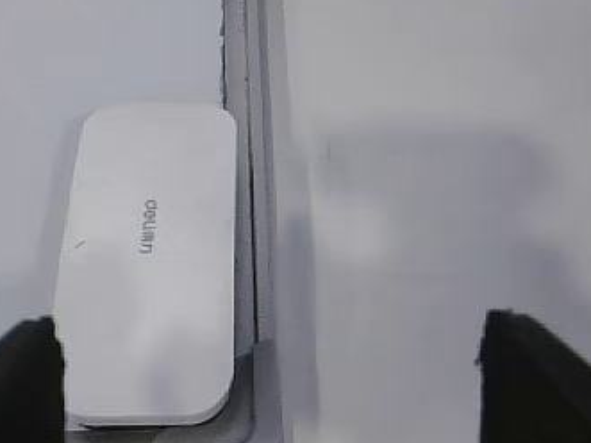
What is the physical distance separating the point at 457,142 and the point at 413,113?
0.080 feet

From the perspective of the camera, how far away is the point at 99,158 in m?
0.329

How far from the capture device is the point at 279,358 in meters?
0.313

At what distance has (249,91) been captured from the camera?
391 millimetres

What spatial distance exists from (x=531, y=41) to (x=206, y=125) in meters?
0.178

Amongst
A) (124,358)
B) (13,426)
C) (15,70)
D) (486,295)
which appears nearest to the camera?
(13,426)

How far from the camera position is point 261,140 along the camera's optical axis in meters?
0.377

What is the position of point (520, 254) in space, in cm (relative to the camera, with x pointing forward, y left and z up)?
(35.6, -9.1, -1.3)

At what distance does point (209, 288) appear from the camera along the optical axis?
29.8 cm

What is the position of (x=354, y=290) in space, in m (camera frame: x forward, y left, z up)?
(0.344, -0.023, -0.027)

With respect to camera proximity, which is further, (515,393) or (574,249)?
(574,249)

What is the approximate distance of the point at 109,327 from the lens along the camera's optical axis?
0.288 metres

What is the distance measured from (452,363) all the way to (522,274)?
0.050 meters

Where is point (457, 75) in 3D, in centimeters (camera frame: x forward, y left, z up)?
(41.1, -7.6, 6.8)

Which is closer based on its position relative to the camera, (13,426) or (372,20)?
(13,426)

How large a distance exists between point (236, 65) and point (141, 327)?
0.155 meters

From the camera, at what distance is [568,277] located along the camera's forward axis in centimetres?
35.1

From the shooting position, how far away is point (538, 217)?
36.7cm

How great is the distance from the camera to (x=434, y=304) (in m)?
0.343

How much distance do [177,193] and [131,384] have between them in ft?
0.240

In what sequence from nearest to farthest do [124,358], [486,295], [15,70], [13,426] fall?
1. [13,426]
2. [124,358]
3. [486,295]
4. [15,70]

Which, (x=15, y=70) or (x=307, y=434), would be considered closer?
(x=307, y=434)

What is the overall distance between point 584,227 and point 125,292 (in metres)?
0.191
